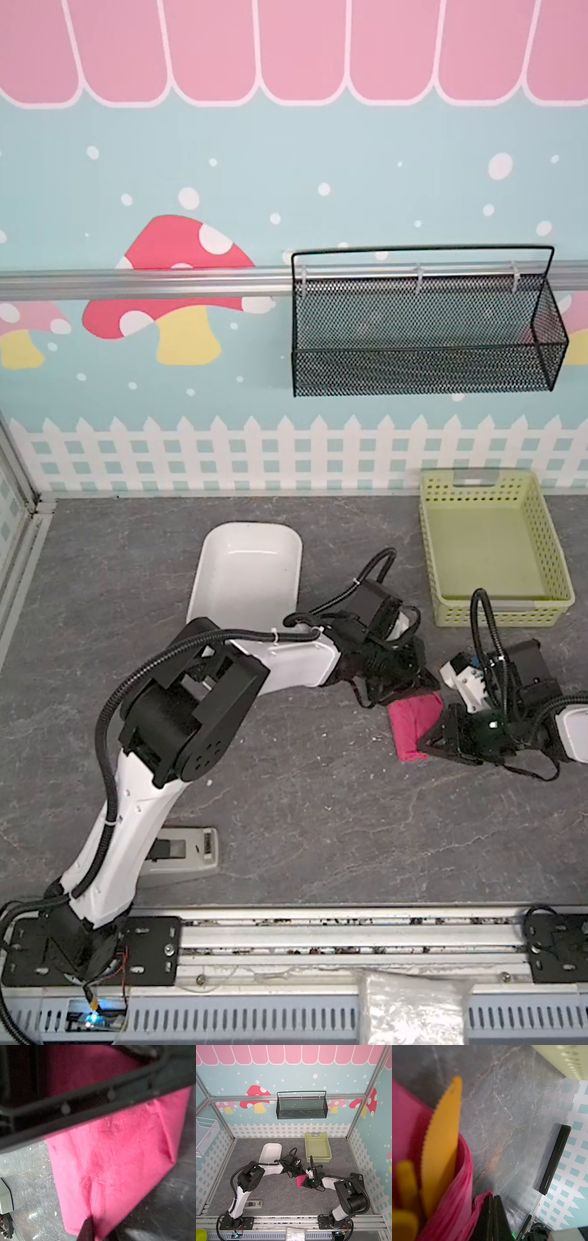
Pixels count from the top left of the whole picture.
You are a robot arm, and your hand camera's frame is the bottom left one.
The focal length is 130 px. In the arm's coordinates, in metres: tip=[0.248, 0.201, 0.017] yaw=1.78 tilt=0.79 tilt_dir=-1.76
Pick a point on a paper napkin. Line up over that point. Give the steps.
Paper napkin: at (116, 1167)
Going straight down, the gripper lands at: (103, 1222)
Gap right in the picture ≈ 0.014 m
Gap up in the picture ≈ 0.045 m
Picture right, in the arm's axes = (cos(yaw), sin(yaw)) = (cos(1.78), sin(1.78)) = (-0.208, 0.978)
Picture up, in the arm's axes = (-sin(yaw), cos(yaw)) = (-0.978, -0.208)
Move = gap right × picture right + gap up × picture up = 0.014 × (-0.208, 0.978) + 0.045 × (-0.978, -0.208) = (-0.047, 0.004) m
Goal = tip + move = (0.248, 0.201) + (-0.047, 0.004) = (0.201, 0.205) m
Length of the move = √((-0.047)² + 0.004²) = 0.047 m
Lined up already (within 0.02 m)? 0.047 ≥ 0.02, so no
